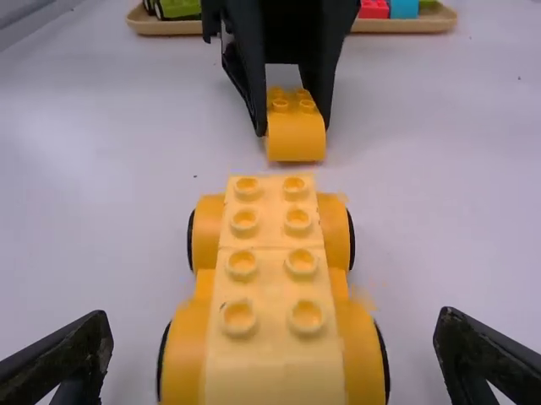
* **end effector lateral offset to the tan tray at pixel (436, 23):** Right: 7.0 inches
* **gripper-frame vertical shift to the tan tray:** Up: 3.8 inches
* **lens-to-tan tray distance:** 14.0 inches
